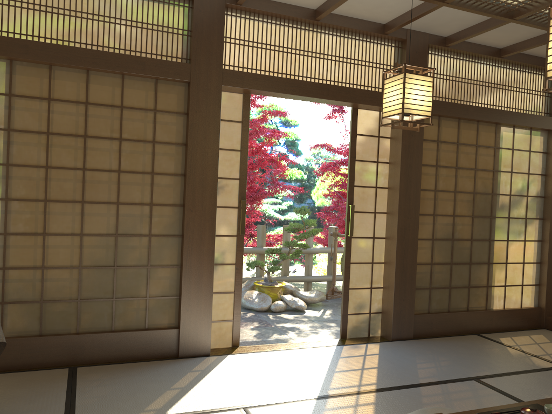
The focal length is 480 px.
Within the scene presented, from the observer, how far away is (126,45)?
12.2ft

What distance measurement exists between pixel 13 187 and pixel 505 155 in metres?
4.74

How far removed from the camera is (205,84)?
3855 mm

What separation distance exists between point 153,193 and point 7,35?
152 cm

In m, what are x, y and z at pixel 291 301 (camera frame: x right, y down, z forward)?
(0.19, 1.19, 6.06)

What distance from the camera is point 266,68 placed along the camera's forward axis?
13.6ft

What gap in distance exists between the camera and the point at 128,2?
3706 millimetres

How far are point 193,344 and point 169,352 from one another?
202 mm

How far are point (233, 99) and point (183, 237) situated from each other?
1275 millimetres

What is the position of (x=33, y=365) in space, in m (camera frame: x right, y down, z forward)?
(-1.78, 1.16, 3.50)

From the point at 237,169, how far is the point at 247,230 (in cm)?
360

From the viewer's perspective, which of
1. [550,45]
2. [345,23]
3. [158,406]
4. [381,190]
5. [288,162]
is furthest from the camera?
[288,162]

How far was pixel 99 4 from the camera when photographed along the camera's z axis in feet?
11.9

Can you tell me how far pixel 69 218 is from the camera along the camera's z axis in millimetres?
3605

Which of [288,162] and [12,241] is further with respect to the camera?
[288,162]

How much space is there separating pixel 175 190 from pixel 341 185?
5.60 m

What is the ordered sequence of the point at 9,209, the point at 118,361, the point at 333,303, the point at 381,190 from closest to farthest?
the point at 9,209 < the point at 118,361 < the point at 381,190 < the point at 333,303

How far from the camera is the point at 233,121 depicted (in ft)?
13.6

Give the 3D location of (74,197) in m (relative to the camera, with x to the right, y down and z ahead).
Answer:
(-1.52, -0.07, 3.61)

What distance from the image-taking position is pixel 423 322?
4.80 meters

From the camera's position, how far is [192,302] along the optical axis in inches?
153

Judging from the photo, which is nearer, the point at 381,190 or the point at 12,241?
the point at 12,241

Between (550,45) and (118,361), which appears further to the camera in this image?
(118,361)
